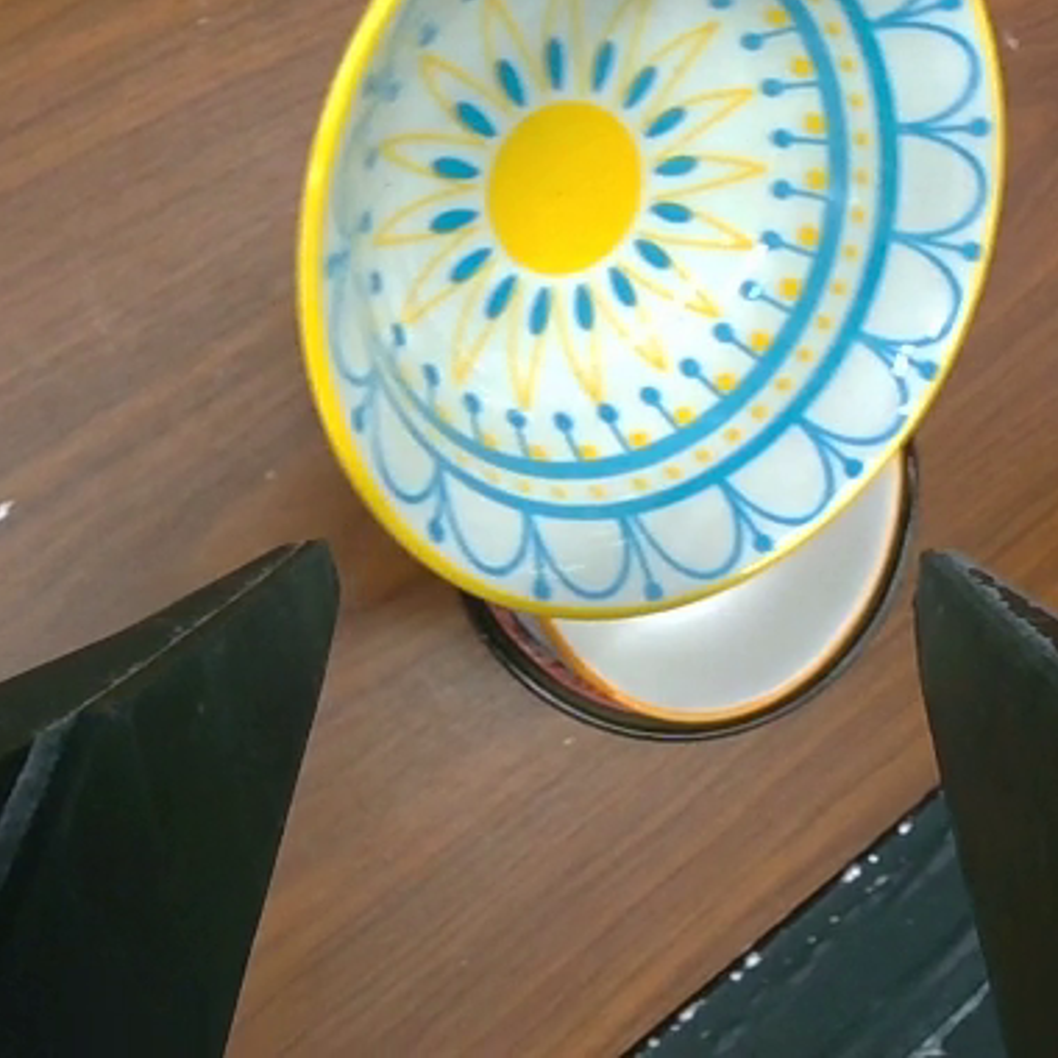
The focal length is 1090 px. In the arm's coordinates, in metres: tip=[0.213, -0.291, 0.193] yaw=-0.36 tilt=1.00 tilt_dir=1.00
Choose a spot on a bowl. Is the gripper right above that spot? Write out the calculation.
Bowl: pixel (652, 187)
Where the gripper would land: (574, 572)
Gap right in the picture ≈ 0.019 m
Gap up in the picture ≈ 0.070 m
Picture right, in the arm's axes = (cos(yaw), sin(yaw)) = (cos(-0.36), sin(-0.36)) = (0.936, -0.352)
Picture up, in the arm's axes = (-sin(yaw), cos(yaw)) = (0.352, 0.936)
Move = gap right × picture right + gap up × picture up = 0.019 × (0.936, -0.352) + 0.070 × (0.352, 0.936) = (0.042, 0.059) m
New position = tip + move = (0.213, -0.291) + (0.042, 0.059) = (0.255, -0.232) m
Distance to move = √(0.042² + 0.059²) = 0.072 m
Lined up (within 0.02 m)? 0.072 ≥ 0.02, so no
